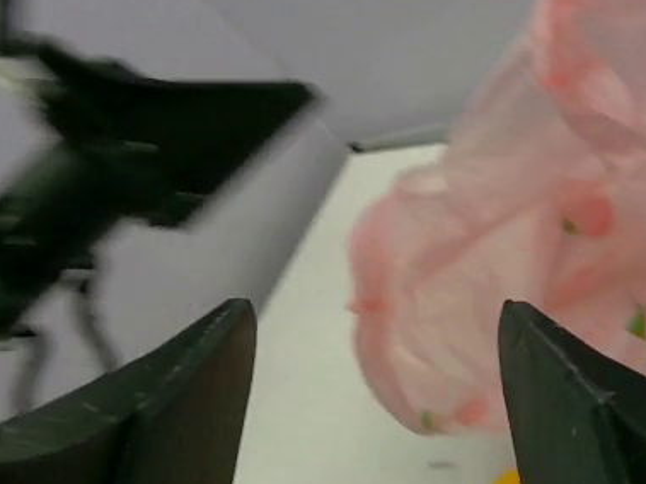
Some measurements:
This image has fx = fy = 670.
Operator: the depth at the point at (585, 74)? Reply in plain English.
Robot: 31.8 cm from the camera.
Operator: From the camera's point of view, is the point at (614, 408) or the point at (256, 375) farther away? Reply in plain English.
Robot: The point at (256, 375) is farther.
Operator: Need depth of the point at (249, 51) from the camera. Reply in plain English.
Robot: Somewhere near 102.1 cm.
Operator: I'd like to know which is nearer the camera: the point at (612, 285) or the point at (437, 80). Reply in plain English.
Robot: The point at (612, 285), it seems.
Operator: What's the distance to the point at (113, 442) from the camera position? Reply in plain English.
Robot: It's 7.5 cm away.
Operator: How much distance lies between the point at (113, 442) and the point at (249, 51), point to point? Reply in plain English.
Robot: They're about 100.0 cm apart.
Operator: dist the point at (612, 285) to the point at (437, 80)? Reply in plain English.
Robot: Around 56.5 cm.
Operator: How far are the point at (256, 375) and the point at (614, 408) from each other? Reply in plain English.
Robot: About 80.9 cm apart.
